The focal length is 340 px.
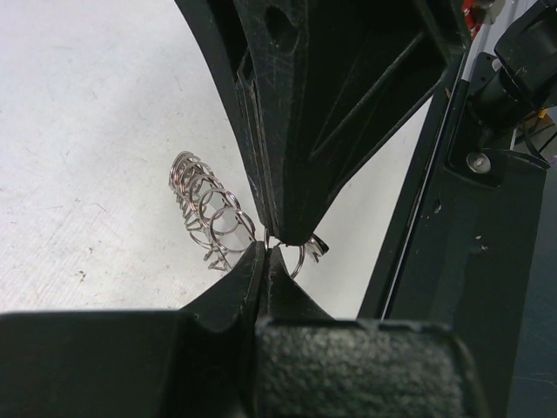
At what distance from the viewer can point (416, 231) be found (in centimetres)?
38.3

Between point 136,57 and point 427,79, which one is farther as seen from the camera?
point 136,57

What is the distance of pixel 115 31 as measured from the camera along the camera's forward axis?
0.436m

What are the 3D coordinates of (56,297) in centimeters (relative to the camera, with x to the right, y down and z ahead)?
(-21.1, 8.1, 32.4)

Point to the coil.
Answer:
(204,209)

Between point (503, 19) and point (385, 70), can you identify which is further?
point (503, 19)

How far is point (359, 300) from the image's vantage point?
34.9cm

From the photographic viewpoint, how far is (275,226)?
0.409ft

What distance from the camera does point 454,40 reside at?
9.3 centimetres

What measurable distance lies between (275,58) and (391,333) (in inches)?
2.59

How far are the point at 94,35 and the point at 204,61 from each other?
14.5 centimetres

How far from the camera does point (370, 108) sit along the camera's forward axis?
10.3cm

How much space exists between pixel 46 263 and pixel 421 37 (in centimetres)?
37.2

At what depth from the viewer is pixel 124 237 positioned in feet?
1.144

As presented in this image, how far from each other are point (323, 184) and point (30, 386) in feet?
0.307

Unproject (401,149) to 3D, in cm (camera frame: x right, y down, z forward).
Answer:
(15.2, -7.7, 41.6)

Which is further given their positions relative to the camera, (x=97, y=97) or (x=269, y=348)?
(x=97, y=97)

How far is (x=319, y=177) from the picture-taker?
4.29 inches
